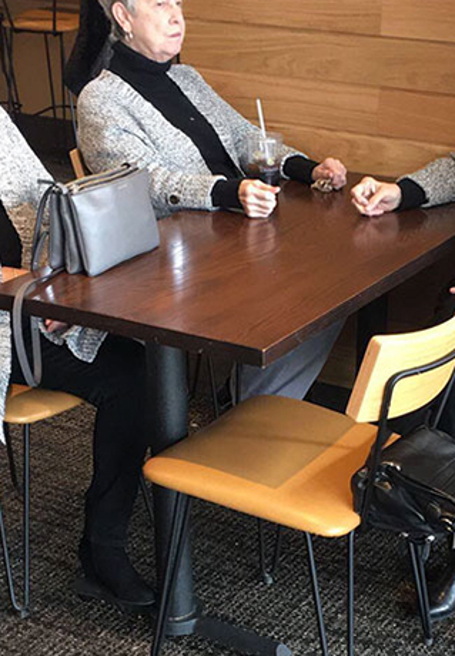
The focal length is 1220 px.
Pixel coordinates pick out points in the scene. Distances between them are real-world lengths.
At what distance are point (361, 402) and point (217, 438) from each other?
0.46 m

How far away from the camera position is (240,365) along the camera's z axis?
286cm

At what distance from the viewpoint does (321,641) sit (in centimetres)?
220

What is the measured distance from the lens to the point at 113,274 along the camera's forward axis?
223 cm

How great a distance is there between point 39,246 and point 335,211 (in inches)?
29.9

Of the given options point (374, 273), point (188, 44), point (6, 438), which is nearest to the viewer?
point (374, 273)

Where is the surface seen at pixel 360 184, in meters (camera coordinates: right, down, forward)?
(0.29, -0.32, 2.70)

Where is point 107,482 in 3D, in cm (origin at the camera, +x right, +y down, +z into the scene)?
(-25, 32, 252)

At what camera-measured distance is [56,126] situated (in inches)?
260

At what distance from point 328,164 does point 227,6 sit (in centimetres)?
56

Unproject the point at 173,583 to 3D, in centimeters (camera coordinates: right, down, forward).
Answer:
(-10, 49, 233)

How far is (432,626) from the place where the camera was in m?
2.42

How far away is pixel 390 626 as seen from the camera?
2449mm

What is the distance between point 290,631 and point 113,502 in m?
0.45

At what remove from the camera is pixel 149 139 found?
275 centimetres

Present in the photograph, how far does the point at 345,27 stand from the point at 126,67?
568mm

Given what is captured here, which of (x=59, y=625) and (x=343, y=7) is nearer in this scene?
(x=59, y=625)

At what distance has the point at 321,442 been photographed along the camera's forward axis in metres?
2.23

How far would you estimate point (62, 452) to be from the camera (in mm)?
3224

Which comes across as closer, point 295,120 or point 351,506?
point 351,506

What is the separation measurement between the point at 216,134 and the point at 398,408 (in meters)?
1.16

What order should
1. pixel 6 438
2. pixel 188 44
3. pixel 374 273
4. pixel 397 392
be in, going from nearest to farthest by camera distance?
pixel 397 392 → pixel 374 273 → pixel 6 438 → pixel 188 44

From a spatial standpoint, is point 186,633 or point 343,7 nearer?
point 186,633
